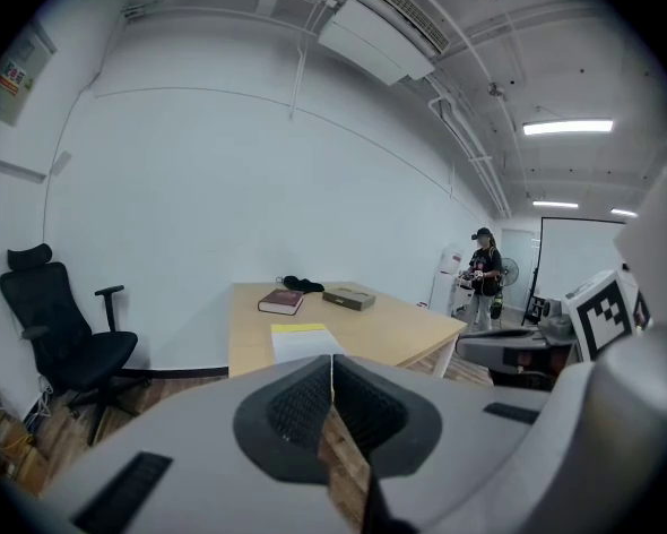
<question>how far away is the closed dark red book near (280, 302) from the camera in this shot</question>
<answer>Roughly 67.2 centimeters.</answer>
<question>How far away from the viewer does the closed grey book near (348, 300) sit?</question>
<answer>Depth: 82.8 centimeters.</answer>
<question>What's the camera depth reading for the yellow strip near (299, 327)?</question>
<answer>Roughly 53.9 centimeters.</answer>
<question>Quick one: depth of the spot at pixel (301, 221)?</question>
<answer>122.6 centimeters or so.</answer>
<question>What's the depth of the spot at pixel (369, 372) in this frame?</question>
<answer>The camera is 8.1 centimeters from the spot at pixel (369, 372).</answer>
<question>What's the camera depth reading for the spot at pixel (460, 201)?</question>
<answer>Its depth is about 267.0 centimeters.</answer>
